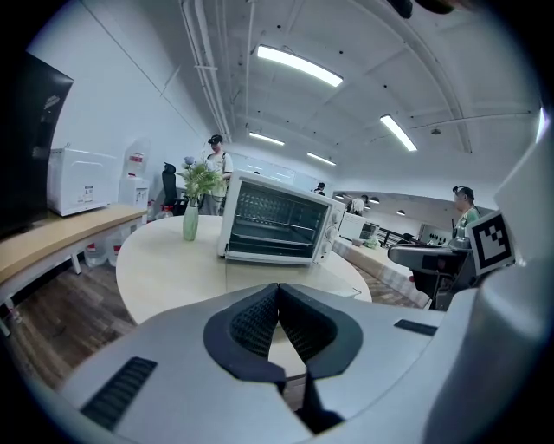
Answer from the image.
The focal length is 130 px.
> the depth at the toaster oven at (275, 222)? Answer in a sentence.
The depth is 65.6 cm.
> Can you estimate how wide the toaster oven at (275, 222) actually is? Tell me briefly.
Best guess: 26.5 cm.
